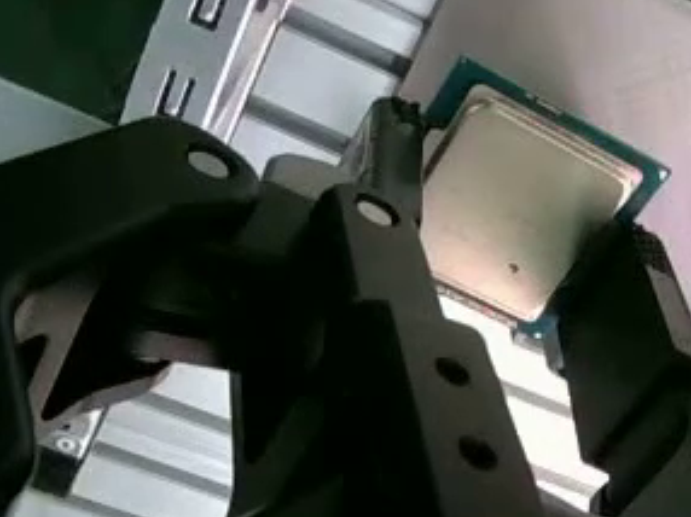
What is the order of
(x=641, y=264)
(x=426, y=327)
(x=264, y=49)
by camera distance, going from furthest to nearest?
1. (x=264, y=49)
2. (x=641, y=264)
3. (x=426, y=327)

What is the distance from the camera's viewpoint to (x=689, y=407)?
0.116 meters

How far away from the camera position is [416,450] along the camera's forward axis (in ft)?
0.253

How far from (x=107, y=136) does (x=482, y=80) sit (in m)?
0.057

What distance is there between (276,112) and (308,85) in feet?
0.056

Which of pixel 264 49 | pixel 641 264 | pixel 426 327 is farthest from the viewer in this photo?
pixel 264 49

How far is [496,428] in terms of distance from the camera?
83 millimetres

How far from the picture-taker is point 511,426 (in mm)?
84

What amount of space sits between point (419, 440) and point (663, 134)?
1.055ft

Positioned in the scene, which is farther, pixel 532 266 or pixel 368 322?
pixel 532 266

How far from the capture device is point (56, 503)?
503 millimetres

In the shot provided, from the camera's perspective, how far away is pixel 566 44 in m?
0.356

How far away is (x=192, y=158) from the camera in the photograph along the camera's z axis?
0.112 metres

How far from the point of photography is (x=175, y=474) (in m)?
0.487

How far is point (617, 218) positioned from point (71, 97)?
0.135 meters

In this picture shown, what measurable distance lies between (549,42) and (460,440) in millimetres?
301

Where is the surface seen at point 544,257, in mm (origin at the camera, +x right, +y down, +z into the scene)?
(32, 0, 150)

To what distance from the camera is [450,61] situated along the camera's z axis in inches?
14.35

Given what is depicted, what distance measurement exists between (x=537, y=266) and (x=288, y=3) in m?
0.228

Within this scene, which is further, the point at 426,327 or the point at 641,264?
the point at 641,264

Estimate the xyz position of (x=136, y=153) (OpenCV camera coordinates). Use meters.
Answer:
(-0.023, -0.011, 0.107)

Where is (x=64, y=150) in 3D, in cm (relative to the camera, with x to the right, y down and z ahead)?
(-2.9, -1.1, 10.3)
